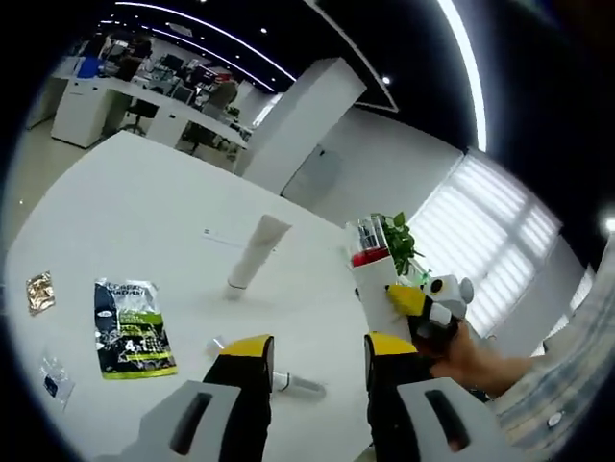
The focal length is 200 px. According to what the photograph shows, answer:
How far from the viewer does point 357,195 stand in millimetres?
2830

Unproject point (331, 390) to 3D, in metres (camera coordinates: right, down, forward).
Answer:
(0.029, 0.287, 0.322)

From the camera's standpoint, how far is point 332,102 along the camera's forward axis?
2.27 metres

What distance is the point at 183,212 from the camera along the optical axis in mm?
443

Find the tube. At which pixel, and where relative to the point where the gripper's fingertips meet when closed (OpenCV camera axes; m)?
(252, 252), offset (-0.107, -0.034, 0.212)

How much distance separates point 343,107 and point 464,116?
1.67 metres

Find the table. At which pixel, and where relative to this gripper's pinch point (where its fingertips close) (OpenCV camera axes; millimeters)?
[144,231], offset (-350, -75, 181)

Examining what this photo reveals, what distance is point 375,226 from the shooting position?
0.676 ft

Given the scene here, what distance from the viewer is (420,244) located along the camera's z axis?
7.077 feet

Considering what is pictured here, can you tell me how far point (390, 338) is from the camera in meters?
0.10

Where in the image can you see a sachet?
(130, 327)

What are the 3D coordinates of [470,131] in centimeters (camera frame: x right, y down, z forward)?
(194.9, -141.4, 171.5)

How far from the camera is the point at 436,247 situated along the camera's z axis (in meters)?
2.03

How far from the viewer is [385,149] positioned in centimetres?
271.0

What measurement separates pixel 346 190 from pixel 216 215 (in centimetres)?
263.5

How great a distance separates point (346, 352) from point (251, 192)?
30.47 inches

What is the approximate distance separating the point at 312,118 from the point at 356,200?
4.296ft

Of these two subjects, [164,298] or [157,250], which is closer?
[164,298]

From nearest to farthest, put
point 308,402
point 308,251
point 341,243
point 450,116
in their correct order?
1. point 308,402
2. point 308,251
3. point 341,243
4. point 450,116

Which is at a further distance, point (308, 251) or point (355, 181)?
point (355, 181)
